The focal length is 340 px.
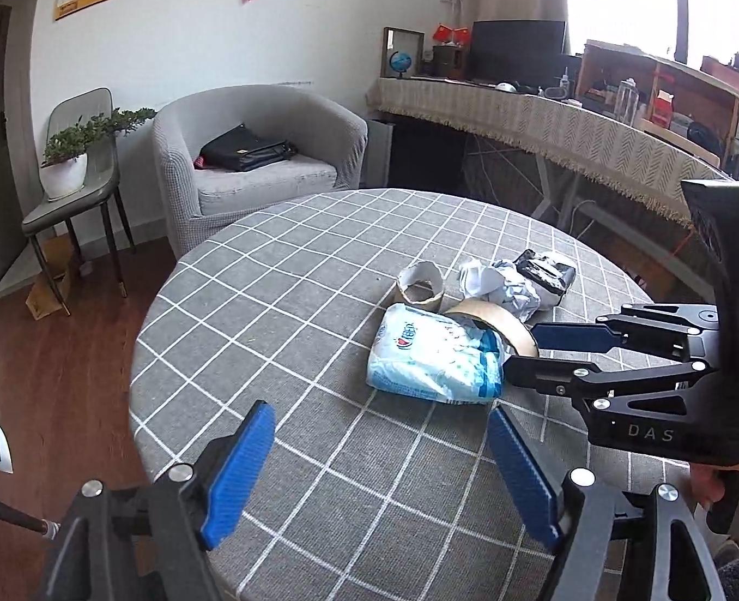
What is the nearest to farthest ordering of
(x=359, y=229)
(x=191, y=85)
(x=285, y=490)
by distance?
(x=285, y=490), (x=359, y=229), (x=191, y=85)

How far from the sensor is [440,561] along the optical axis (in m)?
0.105

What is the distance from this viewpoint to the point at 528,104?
80.7 cm

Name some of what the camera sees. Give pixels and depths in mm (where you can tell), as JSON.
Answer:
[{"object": "long covered desk", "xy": [572, 126], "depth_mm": 705}, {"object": "blue pack", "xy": [436, 360], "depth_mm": 167}, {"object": "ring", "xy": [507, 328]}]

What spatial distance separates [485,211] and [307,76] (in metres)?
1.394

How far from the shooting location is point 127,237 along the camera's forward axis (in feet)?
4.111

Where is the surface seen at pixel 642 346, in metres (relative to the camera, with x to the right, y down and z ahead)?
(0.155, 0.024, 0.142)

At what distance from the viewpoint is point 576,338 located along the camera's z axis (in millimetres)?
175

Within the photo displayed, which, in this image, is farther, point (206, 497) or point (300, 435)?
point (300, 435)

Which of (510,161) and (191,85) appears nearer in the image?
(191,85)

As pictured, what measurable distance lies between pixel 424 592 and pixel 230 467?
3.67 inches

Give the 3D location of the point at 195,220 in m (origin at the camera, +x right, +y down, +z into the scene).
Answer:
(-0.518, -0.242, 0.884)

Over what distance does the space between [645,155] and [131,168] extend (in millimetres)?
1830

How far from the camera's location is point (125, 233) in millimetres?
1295

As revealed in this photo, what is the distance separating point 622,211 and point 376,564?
1.203m

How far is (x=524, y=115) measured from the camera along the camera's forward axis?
835 mm

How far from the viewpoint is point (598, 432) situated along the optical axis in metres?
0.098

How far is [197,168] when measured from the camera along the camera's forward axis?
111.0 cm
